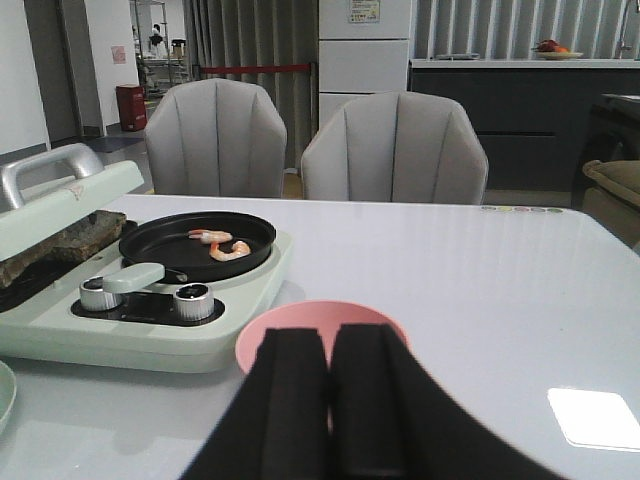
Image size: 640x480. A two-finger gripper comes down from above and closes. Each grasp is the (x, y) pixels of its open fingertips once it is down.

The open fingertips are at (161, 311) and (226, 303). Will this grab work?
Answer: Yes

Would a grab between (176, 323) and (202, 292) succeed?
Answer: Yes

